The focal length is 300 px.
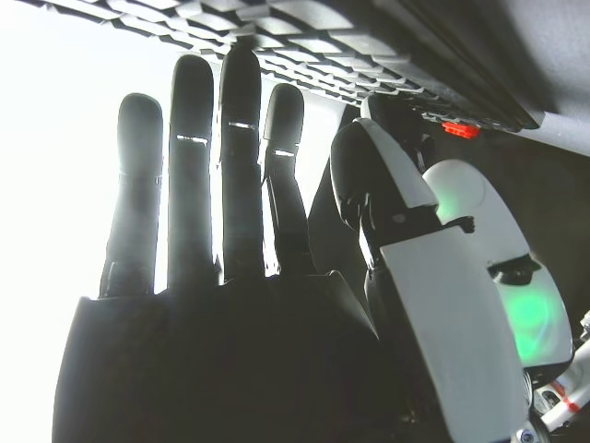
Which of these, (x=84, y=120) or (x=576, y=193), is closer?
(x=84, y=120)

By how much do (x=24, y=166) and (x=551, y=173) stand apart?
72.5 cm

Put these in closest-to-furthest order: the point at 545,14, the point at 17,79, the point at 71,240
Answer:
1. the point at 545,14
2. the point at 17,79
3. the point at 71,240

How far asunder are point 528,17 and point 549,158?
0.500 metres

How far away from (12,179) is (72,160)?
0.199 ft

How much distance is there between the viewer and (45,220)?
12.86 inches

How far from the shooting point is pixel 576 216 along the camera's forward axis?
45.9 centimetres

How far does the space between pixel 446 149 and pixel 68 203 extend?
57.3cm

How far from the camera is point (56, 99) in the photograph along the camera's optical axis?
0.929 feet

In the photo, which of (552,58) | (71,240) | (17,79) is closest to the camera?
(552,58)

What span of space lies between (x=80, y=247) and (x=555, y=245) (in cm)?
71.5

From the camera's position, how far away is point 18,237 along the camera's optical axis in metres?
0.317

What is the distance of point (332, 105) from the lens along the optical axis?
0.494 m

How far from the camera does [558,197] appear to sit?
46.1 cm

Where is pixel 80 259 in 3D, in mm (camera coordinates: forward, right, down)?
(369, -279, 28)

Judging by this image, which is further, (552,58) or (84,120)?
(84,120)

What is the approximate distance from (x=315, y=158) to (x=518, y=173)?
0.342 meters

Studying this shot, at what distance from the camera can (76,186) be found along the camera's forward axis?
13.06 inches

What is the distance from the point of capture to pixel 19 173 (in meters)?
0.294

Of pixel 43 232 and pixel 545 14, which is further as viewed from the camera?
pixel 43 232

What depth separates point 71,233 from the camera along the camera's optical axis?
1.148ft

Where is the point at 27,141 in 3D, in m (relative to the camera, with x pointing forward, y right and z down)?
(0.286, -0.278, -0.099)

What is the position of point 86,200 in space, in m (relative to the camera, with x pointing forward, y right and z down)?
(0.345, -0.254, -0.045)
